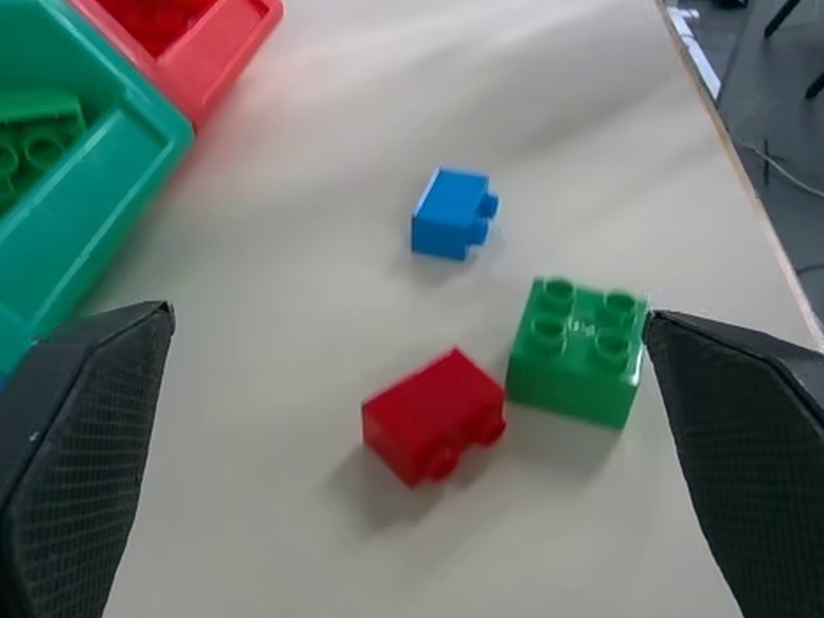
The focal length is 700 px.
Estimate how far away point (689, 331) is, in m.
0.092
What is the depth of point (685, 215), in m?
0.240
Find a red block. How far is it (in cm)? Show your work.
Location: (441, 411)
Endpoints: (383, 457), (490, 377)
Apparent span = √((490 - 383)² + (457 - 377)²) = 134 px
Physical span ≈ 3.4 cm
Distance = focal length · physical span / apparent span = 700 · 3.4 / 134 = 17.8 cm
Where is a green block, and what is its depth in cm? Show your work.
Location: (578, 345)
Endpoints: (518, 334), (640, 365)
Apparent span = √((640 - 518)² + (365 - 334)²) = 126 px
Physical span ≈ 3.1 cm
Distance = focal length · physical span / apparent span = 700 · 3.1 / 126 = 17.2 cm
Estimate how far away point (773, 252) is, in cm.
22.4
